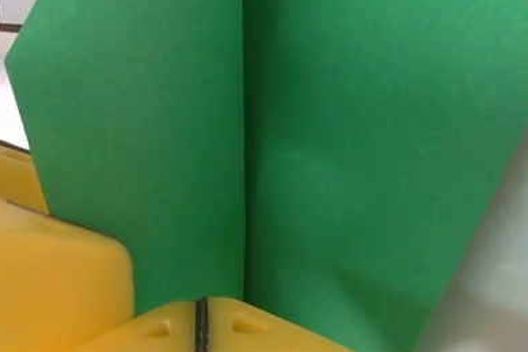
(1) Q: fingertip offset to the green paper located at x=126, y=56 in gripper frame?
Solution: 13 mm to the left, 42 mm up, 22 mm forward
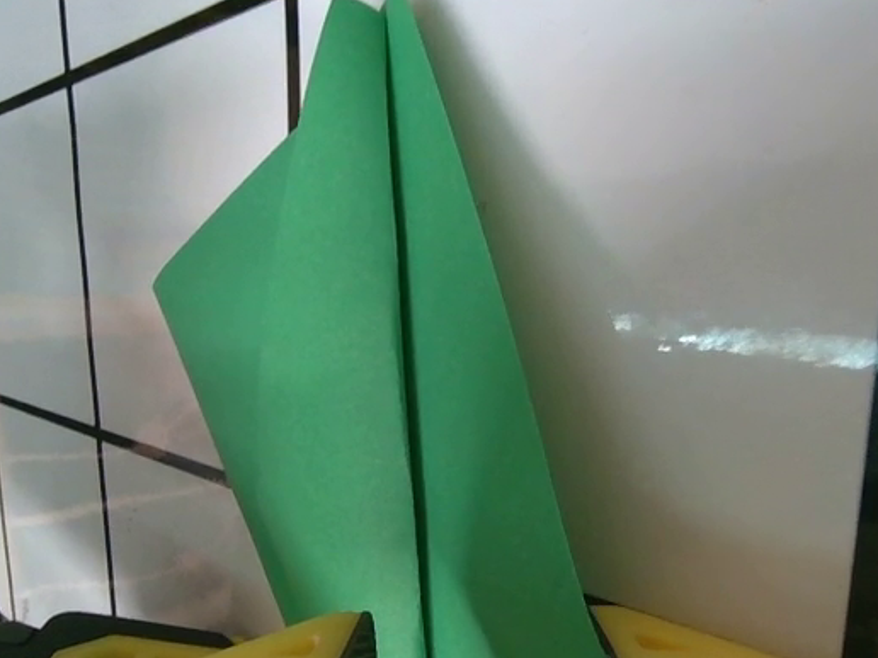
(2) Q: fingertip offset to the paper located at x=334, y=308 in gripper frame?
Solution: 22 mm to the left, 37 mm up, 34 mm forward
